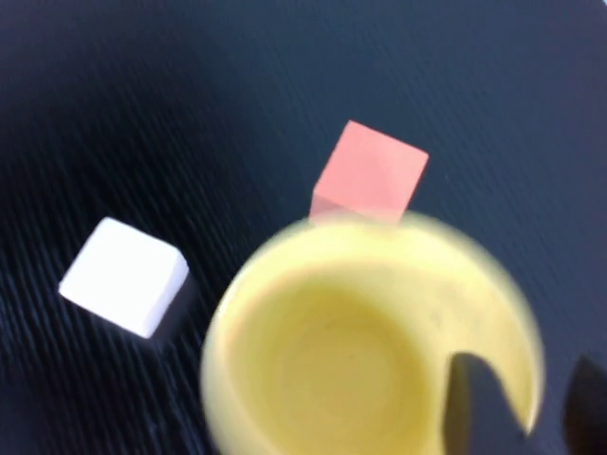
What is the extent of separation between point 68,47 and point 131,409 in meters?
0.191

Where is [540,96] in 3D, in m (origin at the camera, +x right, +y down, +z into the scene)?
(0.139, -0.079, 0.329)

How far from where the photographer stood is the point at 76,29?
1.023ft

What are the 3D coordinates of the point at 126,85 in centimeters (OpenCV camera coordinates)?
(-8.9, -7.8, 30.4)

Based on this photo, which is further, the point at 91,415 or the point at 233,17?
the point at 233,17

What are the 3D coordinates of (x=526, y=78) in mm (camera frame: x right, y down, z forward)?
(133, -90, 333)

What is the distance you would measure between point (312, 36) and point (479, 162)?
0.384ft

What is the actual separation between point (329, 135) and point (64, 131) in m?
0.136

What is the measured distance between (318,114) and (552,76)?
5.58 inches

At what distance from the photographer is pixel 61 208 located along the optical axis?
0.278m

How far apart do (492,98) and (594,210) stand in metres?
0.082

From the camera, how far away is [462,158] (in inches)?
12.19

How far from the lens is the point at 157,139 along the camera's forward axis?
0.294 m

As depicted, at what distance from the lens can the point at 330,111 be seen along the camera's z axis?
12.21 inches

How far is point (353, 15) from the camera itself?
1.098ft

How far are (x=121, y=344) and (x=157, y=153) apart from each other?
0.097m

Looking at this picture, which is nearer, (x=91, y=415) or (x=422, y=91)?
(x=91, y=415)

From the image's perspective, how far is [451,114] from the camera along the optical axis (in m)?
0.319

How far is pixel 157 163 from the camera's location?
0.290m

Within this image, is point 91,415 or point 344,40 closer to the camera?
point 91,415

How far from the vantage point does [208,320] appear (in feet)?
0.874
